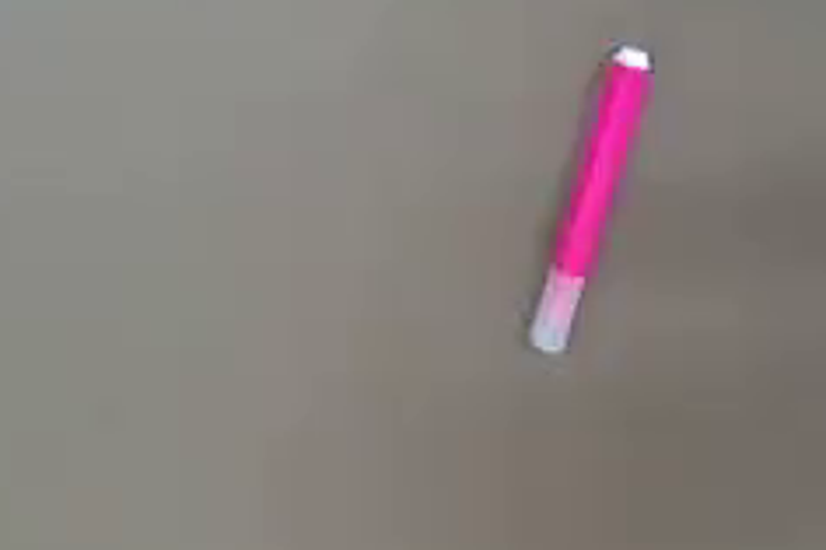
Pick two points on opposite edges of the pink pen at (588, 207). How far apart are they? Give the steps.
Physical span ~ 13.3 cm
Edges: (548, 350), (633, 47)
Apparent span = sqrt((633 - 548)**2 + (350 - 47)**2) = 315 px
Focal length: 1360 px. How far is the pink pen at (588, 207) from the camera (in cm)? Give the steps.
Depth = focal length * physical span / apparent span = 1360 * 13.3 / 315 = 57.4 cm
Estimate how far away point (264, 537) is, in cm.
61.3
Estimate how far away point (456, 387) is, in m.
0.59
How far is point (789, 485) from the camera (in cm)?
61.7
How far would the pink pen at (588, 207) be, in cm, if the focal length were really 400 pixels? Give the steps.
Depth = focal length * physical span / apparent span = 400 * 13.3 / 315 = 16.9 cm
